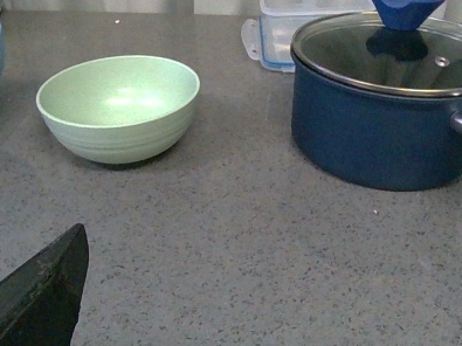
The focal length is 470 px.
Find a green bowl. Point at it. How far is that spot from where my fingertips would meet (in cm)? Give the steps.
Where the fingertips would meet: at (268, 237), depth: about 10.0 cm
Green bowl: at (118, 110), depth: about 44.5 cm
Ahead = object depth - fingertip depth = 44.5 - 10.0 = 34.5 cm
Right of the fingertips: about -11.6 cm
Down from the fingertips: about -4.4 cm
Total distance = sqrt(ahead^2 + right^2 + down^2) = sqrt(34.5^2 + (-11.6)^2 + (-4.4)^2) = 36.7 cm
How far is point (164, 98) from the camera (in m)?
0.446
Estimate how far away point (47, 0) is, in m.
0.768
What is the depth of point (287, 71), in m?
0.552
